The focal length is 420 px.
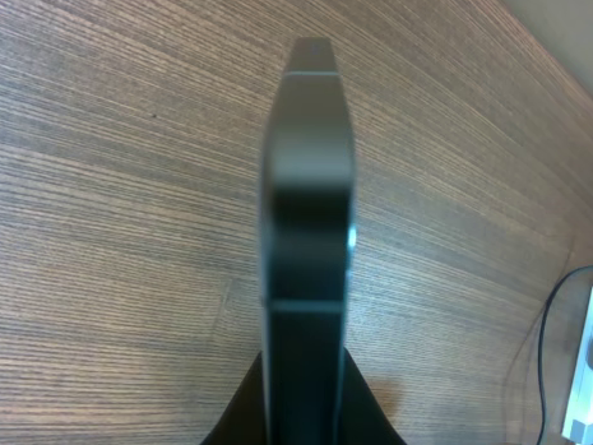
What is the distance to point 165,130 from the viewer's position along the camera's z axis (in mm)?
228

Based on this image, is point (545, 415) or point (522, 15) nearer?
point (522, 15)

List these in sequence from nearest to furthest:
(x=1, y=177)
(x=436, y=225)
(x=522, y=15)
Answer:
1. (x=1, y=177)
2. (x=436, y=225)
3. (x=522, y=15)

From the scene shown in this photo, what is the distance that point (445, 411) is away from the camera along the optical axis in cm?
38.5

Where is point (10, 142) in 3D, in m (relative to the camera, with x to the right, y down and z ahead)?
(-0.133, -0.038, 0.194)

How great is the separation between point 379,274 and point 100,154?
211mm

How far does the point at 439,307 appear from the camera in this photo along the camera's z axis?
362mm

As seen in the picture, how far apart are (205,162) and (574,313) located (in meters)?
0.488

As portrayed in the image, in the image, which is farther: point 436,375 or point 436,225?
point 436,375

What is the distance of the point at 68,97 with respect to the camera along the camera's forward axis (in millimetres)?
203

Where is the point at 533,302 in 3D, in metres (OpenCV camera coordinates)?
(0.258, 0.087, 0.443)

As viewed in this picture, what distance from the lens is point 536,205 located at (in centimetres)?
42.3

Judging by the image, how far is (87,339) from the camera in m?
0.220

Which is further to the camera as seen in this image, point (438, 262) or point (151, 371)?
point (438, 262)

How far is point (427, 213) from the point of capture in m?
0.340

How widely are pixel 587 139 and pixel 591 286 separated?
0.185 meters

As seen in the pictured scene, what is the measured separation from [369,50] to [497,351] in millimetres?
324

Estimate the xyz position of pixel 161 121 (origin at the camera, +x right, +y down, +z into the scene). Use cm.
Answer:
(-7.3, -5.5, 22.6)

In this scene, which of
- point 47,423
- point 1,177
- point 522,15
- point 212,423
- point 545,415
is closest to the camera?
point 1,177

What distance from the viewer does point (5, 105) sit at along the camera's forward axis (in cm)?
19.1

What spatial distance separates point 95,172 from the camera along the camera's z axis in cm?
21.3

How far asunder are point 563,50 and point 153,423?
48.2cm
